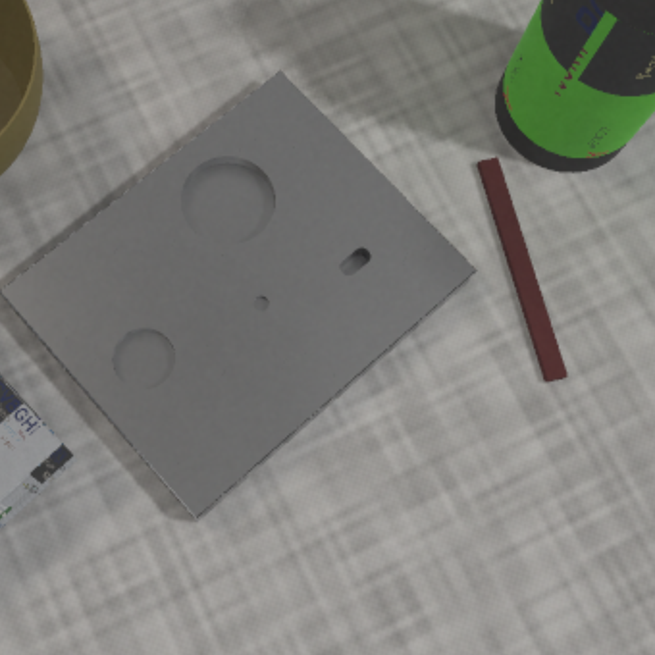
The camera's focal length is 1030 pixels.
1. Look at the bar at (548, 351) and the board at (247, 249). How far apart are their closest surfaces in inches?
0.7 inches
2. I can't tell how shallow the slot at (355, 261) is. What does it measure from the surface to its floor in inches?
0.3 inches
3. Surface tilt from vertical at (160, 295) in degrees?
90°
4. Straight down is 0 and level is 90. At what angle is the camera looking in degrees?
17°
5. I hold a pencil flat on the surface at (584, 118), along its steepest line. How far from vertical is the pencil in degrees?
0°
